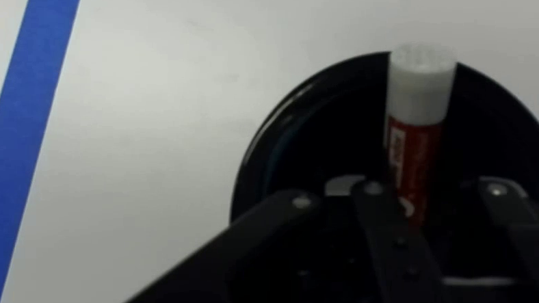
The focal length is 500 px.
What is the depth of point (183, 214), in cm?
22.7
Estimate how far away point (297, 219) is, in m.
0.113
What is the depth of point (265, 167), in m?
0.150
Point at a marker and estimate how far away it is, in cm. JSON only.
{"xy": [421, 61], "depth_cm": 14.0}
